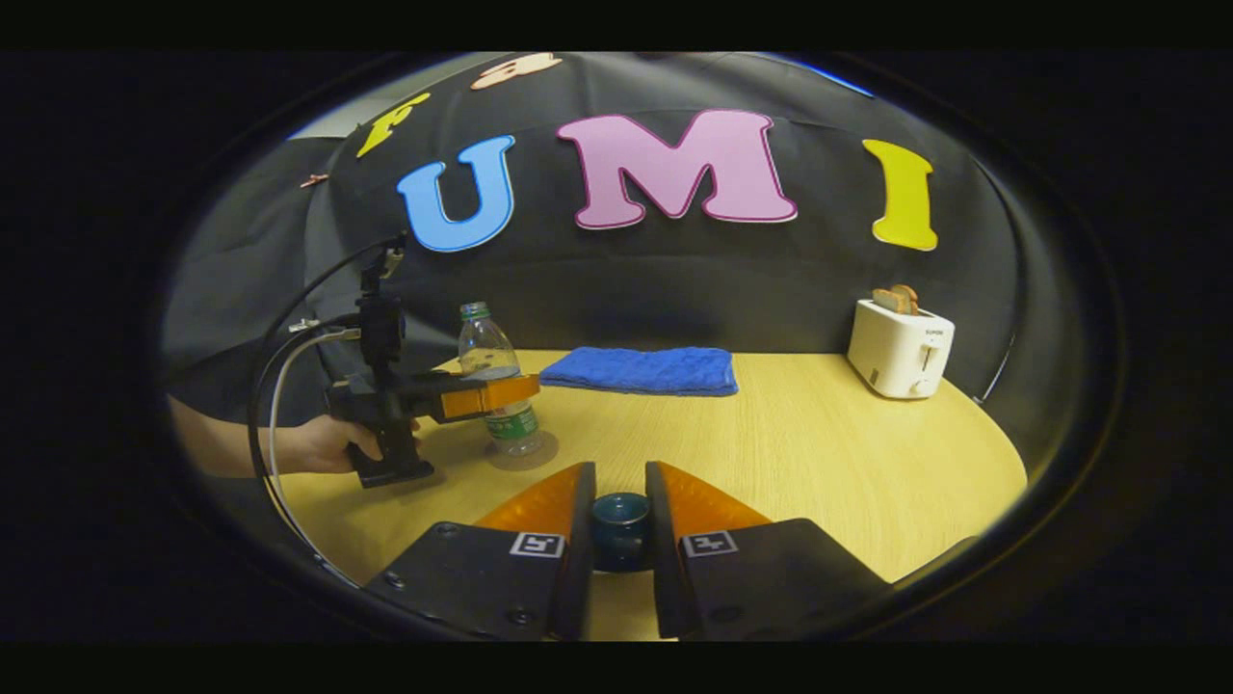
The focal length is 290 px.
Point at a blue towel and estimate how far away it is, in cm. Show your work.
Position in the image: (691, 369)
Edge pixels: (542, 371), (732, 371)
Size in pixels = 732 - 542 = 190 px
Actual size ≈ 35.3 cm
Depth = focal length × actual size / size in pixels = 290 × 35.3 / 190 = 53.9 cm
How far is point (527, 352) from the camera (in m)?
0.715
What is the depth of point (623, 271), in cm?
50.4
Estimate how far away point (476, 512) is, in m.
0.252
